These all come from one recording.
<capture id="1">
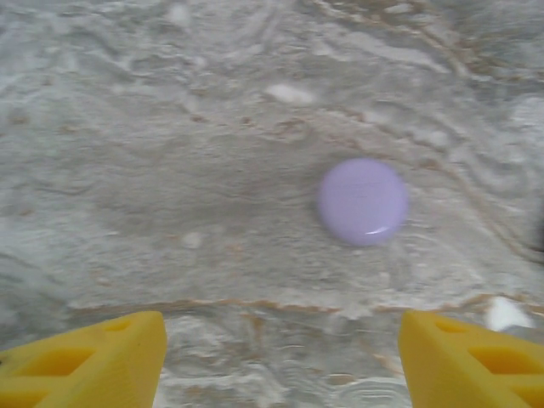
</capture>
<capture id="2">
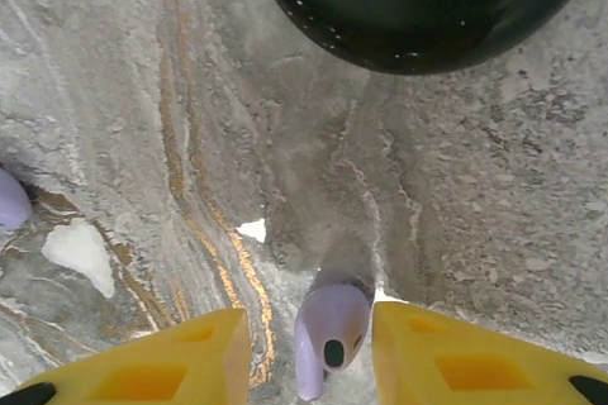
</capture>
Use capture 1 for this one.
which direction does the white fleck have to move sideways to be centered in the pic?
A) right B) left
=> B
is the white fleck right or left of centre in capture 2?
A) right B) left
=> B
